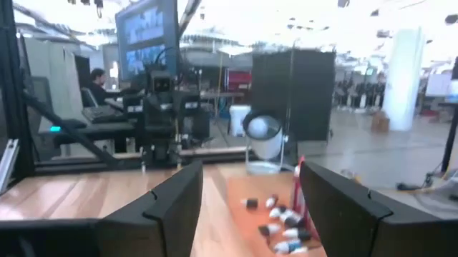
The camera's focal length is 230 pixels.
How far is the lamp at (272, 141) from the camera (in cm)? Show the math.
Real size ≈ 12.0 cm
Edge pixels: (247, 143), (287, 140)
Size in the image = sqrt((287 - 247)^2 + (143 - 140)^2) = 40 px
Distance from the camera = focal length * real size / size in the image = 230 * 12.0 / 40 = 69.0 cm
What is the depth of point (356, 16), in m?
4.335
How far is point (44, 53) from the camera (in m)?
2.610
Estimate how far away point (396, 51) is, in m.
4.319
